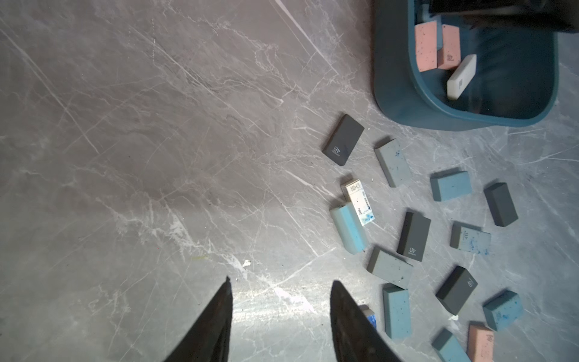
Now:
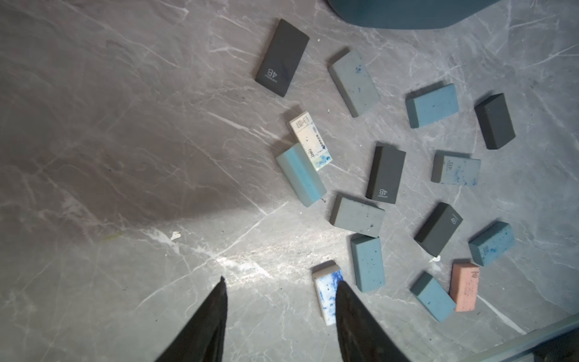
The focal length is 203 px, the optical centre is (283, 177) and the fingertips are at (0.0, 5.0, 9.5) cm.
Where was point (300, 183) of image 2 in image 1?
[349, 235]
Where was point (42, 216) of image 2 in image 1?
[155, 233]
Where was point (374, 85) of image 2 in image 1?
[408, 165]
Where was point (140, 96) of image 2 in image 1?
[242, 154]
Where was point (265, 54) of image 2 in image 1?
[331, 135]
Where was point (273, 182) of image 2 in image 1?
[325, 229]
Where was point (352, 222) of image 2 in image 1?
[386, 272]
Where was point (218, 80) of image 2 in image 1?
[296, 148]
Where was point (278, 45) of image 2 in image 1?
[342, 130]
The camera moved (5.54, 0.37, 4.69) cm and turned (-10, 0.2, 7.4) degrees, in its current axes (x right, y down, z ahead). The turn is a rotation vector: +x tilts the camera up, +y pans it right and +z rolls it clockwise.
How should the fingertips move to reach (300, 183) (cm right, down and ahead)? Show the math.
Same point in image 1: (349, 235)
Lens distortion: small
Without the rotation = (349, 235) rotated by (10, -0.2, -7.4) degrees = (351, 190)
Parallax in x = 351 - 300 = 51 px
Pixels from centre = 351 - 283 = 68 px
Depth = (focal length * move right - pixels from centre * move ahead) / parallax = (203 * 5.54 - 68 * 4.69) / 51 = (1124.62 - 318.92) / 51 = 805.7 / 51 = 15.8 cm
Right of the camera = (x - centre x) * depth / focal length = (300 - 283) * 15.8 / 203 = 1.3 cm
Down from the camera = (y - centre y) * depth / focal length = (183 - 177) * 15.8 / 203 = 0.5 cm
Offset = (right, down, depth) - fingertips = (1.3, 0.5, 15.8) - (0.0, 5.0, 9.5) = (1.3, -4.5, 6.3) cm
Between the fingers? no
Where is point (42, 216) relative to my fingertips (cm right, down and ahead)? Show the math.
Same point in image 1: (155, 233)
Lens distortion: small
Without the rotation = (155, 233) rotated by (10, -0.2, -7.4) degrees = (165, 212)
Parallax in x = 165 - 42 = 123 px
Pixels from centre = 165 - 283 = -118 px
Depth = (focal length * move right - pixels from centre * move ahead) / parallax = (203 * 5.54 - (-118) * 4.69) / 123 = (1124.62 - (-553.42)) / 123 = 1678.04 / 123 = 13.6 cm
Right of the camera = (x - centre x) * depth / focal length = (42 - 283) * 13.6 / 203 = -16.1 cm
Down from the camera = (y - centre y) * depth / focal length = (216 - 177) * 13.6 / 203 = 2.6 cm
Offset = (right, down, depth) - fingertips = (-16.1, 2.6, 13.6) - (0.0, 5.0, 9.5) = (-16.1, -2.4, 4.1) cm
Between the fingers? no
